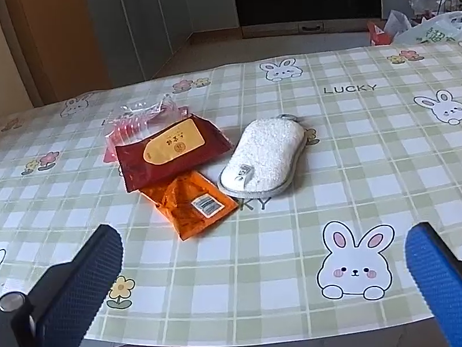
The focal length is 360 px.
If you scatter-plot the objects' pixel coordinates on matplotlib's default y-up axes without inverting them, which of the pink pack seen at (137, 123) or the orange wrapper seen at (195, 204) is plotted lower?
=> the pink pack
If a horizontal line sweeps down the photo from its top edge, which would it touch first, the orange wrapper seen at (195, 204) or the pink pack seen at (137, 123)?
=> the pink pack
